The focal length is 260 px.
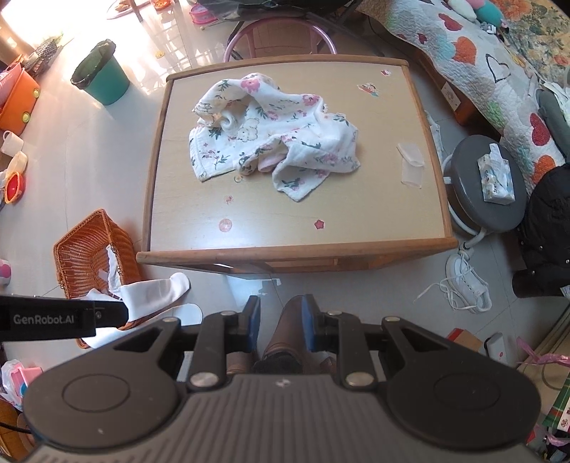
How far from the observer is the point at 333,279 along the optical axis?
0.818 meters

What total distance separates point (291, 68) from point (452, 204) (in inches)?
23.55

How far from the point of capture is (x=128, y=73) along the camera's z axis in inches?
41.16

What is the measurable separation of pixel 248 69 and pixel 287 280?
608 mm

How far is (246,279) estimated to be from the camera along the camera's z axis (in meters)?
0.832

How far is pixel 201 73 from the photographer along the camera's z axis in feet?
1.446

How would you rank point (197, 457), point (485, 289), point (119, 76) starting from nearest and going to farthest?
point (197, 457) < point (485, 289) < point (119, 76)

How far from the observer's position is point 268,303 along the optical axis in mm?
816

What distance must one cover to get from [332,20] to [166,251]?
0.851m

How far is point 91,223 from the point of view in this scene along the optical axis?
2.367 ft

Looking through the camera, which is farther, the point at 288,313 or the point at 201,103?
the point at 288,313

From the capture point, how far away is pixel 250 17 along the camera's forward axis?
0.517 m

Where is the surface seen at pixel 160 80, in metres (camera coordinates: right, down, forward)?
(-0.590, -0.772, 1.009)

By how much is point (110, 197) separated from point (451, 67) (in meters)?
1.353

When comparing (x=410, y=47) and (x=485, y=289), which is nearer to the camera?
(x=485, y=289)

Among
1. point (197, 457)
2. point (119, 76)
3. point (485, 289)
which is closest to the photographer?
point (197, 457)

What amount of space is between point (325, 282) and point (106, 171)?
1.004 m

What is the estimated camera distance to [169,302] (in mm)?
768

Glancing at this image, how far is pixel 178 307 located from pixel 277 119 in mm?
695

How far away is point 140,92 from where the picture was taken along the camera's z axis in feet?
3.295

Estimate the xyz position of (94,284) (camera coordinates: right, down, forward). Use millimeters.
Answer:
(-726, 173, 826)

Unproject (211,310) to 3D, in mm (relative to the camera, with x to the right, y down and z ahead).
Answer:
(-232, 228, 820)

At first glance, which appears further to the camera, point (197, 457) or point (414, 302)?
point (414, 302)
